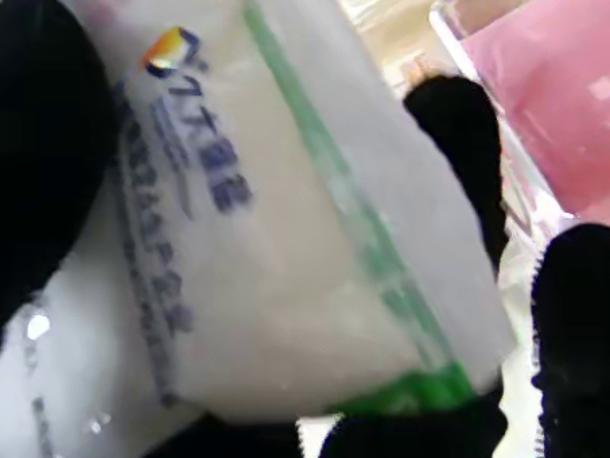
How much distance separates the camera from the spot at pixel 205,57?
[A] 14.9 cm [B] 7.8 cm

B

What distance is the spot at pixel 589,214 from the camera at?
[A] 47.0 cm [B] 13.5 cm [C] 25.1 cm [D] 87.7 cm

B

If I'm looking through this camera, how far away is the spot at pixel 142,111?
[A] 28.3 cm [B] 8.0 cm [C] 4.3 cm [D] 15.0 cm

B

